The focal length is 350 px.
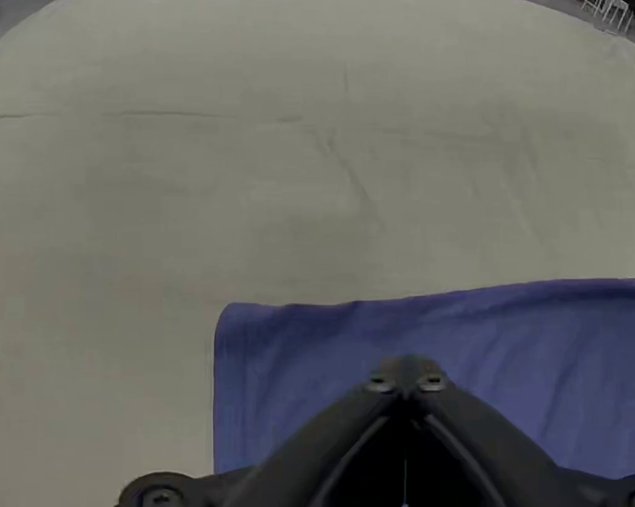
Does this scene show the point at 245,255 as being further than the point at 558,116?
No

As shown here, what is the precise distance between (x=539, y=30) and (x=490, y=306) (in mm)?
750

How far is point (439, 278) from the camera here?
0.218 metres

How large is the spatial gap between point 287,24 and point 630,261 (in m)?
0.533

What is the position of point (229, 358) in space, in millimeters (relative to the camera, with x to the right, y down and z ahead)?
(-49, 57, 186)

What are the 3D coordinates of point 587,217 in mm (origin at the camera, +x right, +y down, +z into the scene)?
(239, -27, 250)

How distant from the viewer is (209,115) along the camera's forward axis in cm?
31.1

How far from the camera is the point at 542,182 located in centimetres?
27.3

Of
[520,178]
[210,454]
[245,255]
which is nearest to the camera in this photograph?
[210,454]

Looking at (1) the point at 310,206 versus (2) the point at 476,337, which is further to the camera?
(1) the point at 310,206

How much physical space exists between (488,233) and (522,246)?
29 mm

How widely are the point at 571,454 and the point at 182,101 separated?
16.87 inches

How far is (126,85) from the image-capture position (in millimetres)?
346

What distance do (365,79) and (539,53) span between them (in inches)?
15.58

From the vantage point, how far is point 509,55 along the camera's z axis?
17.54 inches

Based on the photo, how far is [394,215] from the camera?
24.8cm

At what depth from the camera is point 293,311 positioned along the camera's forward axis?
0.662 feet

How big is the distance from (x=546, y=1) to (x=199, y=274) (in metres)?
5.378

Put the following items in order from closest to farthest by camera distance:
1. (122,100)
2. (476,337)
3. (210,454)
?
(210,454)
(476,337)
(122,100)

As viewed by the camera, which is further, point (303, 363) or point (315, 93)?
point (315, 93)

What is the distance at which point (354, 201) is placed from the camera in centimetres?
25.4

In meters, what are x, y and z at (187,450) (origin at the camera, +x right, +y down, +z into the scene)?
(-0.071, 0.102, 0.161)

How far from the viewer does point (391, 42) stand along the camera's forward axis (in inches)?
16.98
